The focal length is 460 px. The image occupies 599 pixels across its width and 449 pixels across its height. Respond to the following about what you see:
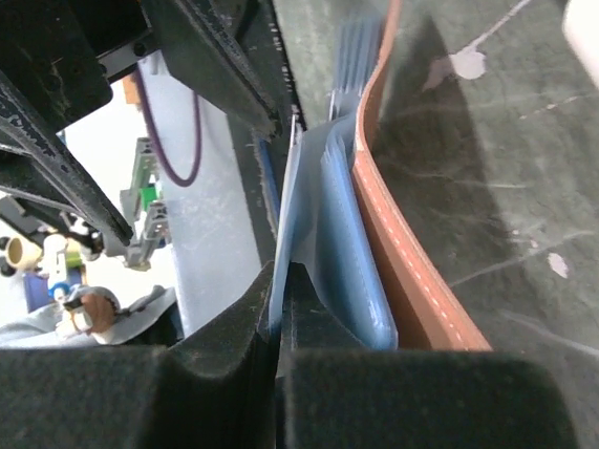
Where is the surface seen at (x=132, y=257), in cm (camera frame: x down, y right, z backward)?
(7.4, -37.4, -102.3)

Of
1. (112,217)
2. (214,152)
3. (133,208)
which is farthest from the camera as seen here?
(133,208)

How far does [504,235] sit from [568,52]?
0.212ft

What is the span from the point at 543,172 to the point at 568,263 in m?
0.031

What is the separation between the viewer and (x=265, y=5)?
12.38 inches

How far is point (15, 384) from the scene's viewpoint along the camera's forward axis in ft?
0.105

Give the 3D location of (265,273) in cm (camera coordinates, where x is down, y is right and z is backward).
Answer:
(1.4, -0.9, -12.9)

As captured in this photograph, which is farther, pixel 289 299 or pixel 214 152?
pixel 214 152

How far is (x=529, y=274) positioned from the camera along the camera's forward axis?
15.9 centimetres

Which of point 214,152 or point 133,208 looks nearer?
point 214,152

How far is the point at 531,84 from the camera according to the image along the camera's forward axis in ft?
0.486

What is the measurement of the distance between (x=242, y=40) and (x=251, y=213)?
0.140 metres

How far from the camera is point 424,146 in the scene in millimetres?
197

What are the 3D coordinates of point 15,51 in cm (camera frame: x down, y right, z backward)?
(-6.2, -10.1, -16.0)

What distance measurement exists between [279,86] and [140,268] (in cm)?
88.2

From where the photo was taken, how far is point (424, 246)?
20.6cm

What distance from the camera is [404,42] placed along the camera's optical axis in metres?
0.199

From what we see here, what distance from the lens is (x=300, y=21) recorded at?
0.916 feet

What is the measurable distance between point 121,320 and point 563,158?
1.047 meters

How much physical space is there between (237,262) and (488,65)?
32.3 cm

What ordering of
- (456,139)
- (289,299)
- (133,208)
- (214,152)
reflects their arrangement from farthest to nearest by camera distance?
(133,208), (214,152), (456,139), (289,299)

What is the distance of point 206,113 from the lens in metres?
0.472

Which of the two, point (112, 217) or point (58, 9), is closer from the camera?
point (112, 217)
